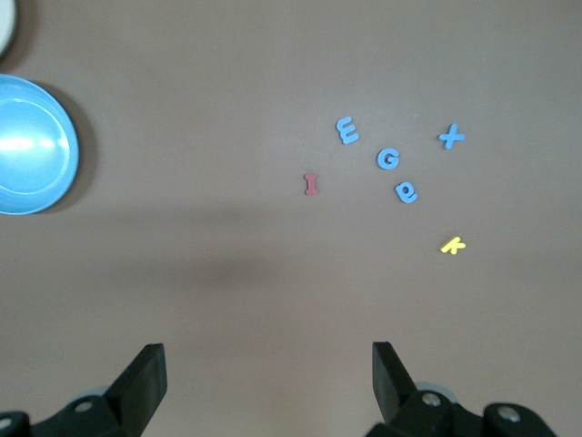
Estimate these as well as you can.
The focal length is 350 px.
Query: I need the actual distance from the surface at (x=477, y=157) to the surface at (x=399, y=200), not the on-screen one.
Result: 0.136 m
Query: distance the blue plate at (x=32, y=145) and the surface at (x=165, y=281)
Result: 0.288 m
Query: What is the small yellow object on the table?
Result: A letter K
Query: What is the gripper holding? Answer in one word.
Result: Nothing
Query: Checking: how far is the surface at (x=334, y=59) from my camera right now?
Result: 0.515 m
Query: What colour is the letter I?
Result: The letter I is a dull red or pink.
